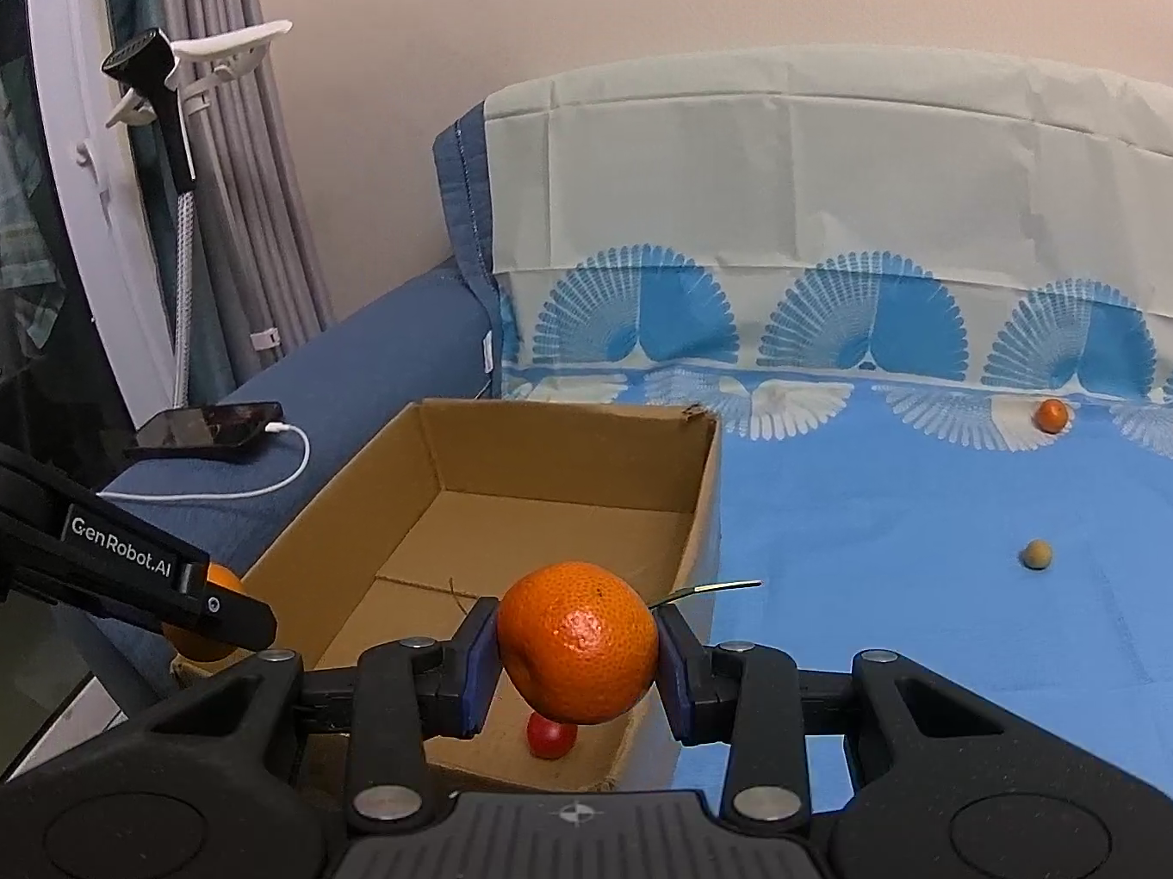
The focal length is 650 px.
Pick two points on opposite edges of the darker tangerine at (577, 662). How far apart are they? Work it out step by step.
True size: about 3.3 cm
Edge pixels: (577, 561), (577, 722)
Apparent size = 722 - 561 = 161 px
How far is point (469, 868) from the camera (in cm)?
4.8
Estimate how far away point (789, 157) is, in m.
0.68
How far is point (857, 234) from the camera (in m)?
0.69
